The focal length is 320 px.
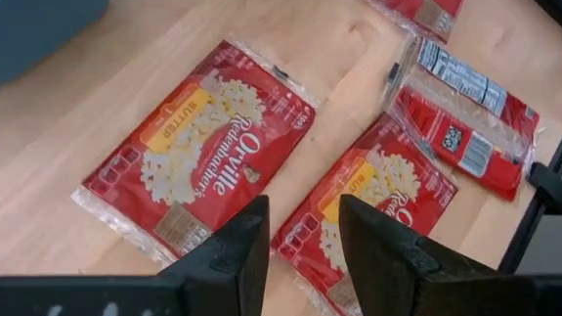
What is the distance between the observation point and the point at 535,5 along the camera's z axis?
0.392 metres

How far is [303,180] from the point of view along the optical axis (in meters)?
0.269

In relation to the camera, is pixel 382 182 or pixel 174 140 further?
pixel 382 182

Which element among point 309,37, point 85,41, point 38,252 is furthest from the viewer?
point 309,37

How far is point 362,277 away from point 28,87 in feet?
0.876

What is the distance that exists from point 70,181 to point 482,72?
1.335 ft

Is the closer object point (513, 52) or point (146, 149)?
point (146, 149)

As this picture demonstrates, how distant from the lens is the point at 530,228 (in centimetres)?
32.2

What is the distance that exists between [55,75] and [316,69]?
0.213 meters

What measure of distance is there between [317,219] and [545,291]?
21.7 cm

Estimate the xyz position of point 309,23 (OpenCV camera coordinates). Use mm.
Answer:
(27, -128, 302)

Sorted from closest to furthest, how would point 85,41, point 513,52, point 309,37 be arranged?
point 85,41
point 309,37
point 513,52

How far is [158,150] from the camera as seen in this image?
0.232 m

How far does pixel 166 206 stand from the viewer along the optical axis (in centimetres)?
22.3

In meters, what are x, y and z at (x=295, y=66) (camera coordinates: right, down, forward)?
(0.013, -0.084, 0.290)

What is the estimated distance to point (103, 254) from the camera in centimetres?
22.0

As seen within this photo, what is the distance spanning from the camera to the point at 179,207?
224 mm

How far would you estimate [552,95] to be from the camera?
36.8 centimetres

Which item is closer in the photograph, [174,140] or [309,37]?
[174,140]

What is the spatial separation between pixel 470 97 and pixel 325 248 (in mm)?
214

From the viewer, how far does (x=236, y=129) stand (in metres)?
0.248

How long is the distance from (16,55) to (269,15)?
19.8 cm

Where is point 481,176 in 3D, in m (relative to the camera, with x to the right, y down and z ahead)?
(0.193, 0.018, 0.306)
